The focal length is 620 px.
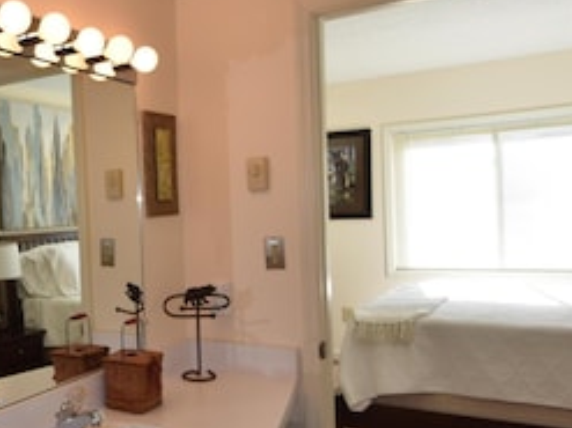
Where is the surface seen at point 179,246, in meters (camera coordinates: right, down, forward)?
(-0.40, 0.12, 2.21)

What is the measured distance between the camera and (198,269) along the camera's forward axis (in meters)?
2.24

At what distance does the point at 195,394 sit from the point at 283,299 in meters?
0.44

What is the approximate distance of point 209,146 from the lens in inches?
86.7

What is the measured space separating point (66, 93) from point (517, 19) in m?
2.94

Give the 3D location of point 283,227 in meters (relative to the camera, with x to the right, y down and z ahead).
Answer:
(-0.03, 0.05, 2.13)

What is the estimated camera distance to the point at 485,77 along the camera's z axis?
16.9ft

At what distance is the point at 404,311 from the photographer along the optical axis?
3.65m

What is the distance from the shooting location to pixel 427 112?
5.29 meters

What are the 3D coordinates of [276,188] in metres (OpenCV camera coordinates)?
(-0.06, -0.08, 2.13)

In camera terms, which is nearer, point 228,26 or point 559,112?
point 228,26

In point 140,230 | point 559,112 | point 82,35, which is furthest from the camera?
point 559,112

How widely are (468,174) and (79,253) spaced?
4114 mm

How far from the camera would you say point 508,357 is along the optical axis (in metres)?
3.32

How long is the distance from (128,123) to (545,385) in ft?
7.66

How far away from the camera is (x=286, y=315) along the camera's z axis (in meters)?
2.14

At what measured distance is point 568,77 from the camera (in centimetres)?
500

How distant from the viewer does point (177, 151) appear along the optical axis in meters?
2.21

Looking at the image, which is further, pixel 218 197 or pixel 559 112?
pixel 559 112

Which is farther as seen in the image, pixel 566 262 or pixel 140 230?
pixel 566 262

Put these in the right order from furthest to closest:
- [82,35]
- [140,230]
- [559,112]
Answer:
[559,112] > [140,230] > [82,35]

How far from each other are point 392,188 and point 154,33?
3583mm

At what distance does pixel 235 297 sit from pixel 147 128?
26.0 inches
